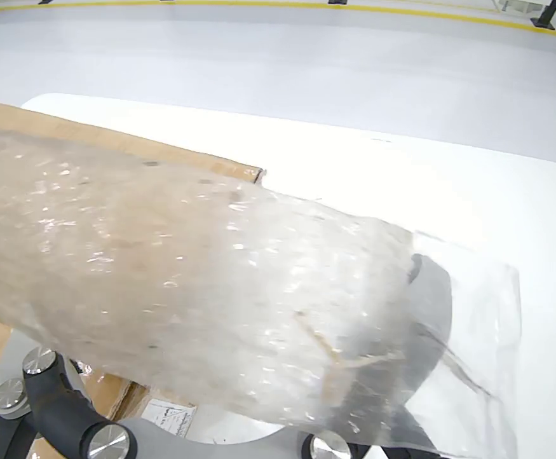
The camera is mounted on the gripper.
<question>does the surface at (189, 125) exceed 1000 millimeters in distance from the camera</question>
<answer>no</answer>
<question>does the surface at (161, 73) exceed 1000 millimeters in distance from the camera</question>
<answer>yes</answer>
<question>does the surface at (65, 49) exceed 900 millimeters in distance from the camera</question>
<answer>yes</answer>
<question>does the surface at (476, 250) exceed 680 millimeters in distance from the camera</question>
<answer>no</answer>
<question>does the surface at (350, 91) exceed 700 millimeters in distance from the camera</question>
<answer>yes</answer>
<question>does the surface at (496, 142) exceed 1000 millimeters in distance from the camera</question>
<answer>yes</answer>
